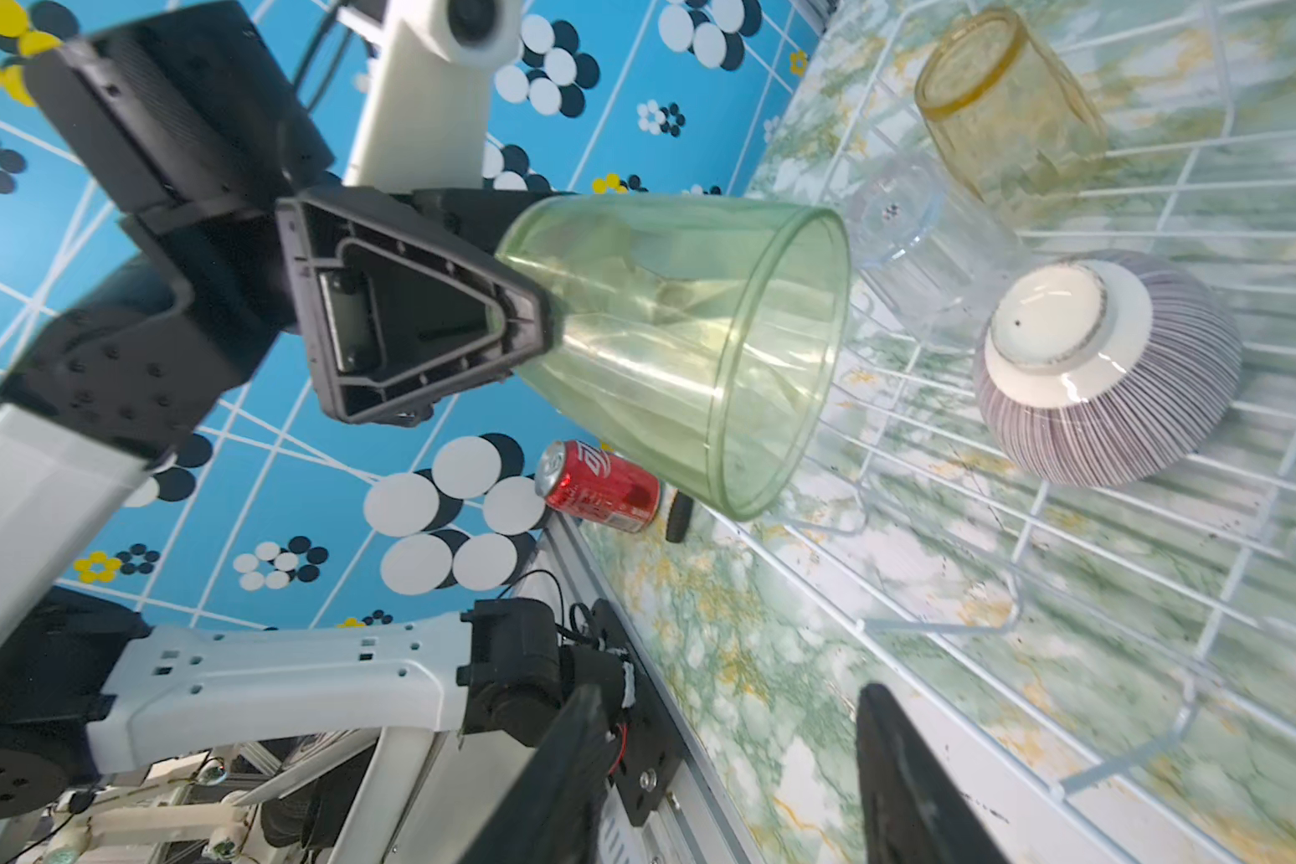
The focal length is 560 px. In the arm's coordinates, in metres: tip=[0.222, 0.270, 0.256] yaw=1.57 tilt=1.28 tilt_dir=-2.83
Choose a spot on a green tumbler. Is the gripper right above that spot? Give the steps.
Green tumbler: at (702, 291)
Going straight down, the gripper lands at: (1147, 802)
Offset right in the picture ≈ 0.010 m (measured in the arm's xy plane; from this camera angle, the point appears left of the landing spot)
Offset up in the picture ≈ 0.079 m
Picture right, in the arm's axes = (cos(yaw), sin(yaw)) = (cos(1.57), sin(1.57)) = (0.001, 1.000)
Picture up, in the arm's axes = (-sin(yaw), cos(yaw)) = (-1.000, 0.001)
Move = offset right × picture right + offset up × picture up = 0.010 × (0.001, 1.000) + 0.079 × (-1.000, 0.001) = (-0.079, 0.010) m
New position = tip + move = (0.222, 0.270) + (-0.079, 0.010) = (0.143, 0.280) m
Length of the move = √((-0.079)² + 0.010²) = 0.080 m
Lined up (within 0.02 m)? 0.080 ≥ 0.02, so no
